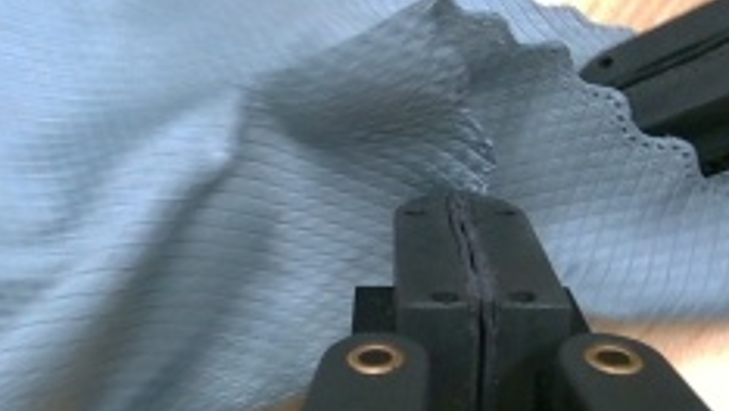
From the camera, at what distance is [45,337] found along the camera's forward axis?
96 mm

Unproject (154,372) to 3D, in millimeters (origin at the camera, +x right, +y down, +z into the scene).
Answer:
(-33, 26, 107)

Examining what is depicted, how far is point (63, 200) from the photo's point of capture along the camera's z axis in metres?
0.13

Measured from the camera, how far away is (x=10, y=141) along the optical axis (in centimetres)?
14.1

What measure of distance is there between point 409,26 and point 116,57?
81 millimetres

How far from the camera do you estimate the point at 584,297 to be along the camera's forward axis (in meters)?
0.10

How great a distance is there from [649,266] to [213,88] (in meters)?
0.09

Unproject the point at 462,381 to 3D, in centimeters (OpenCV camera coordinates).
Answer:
(1.1, 2.0, 7.8)

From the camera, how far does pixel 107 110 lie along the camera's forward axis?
0.461 ft

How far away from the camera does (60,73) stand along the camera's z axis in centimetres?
15.3

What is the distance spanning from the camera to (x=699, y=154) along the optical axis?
9.6 cm

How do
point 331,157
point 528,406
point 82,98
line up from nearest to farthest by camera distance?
point 528,406
point 331,157
point 82,98

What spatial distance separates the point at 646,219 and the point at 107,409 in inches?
3.46

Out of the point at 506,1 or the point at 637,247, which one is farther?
the point at 506,1

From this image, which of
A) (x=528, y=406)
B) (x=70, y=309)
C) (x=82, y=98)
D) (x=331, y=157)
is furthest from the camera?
(x=82, y=98)

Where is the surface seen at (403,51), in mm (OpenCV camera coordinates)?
(6, -23, 102)

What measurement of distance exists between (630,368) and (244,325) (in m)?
0.06

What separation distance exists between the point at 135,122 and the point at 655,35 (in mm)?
96

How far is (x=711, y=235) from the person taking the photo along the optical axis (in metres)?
0.10

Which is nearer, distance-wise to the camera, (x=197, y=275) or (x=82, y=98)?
(x=197, y=275)

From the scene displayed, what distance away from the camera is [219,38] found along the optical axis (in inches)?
5.91

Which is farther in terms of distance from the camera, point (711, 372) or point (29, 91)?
point (29, 91)

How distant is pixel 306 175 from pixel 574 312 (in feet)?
0.18
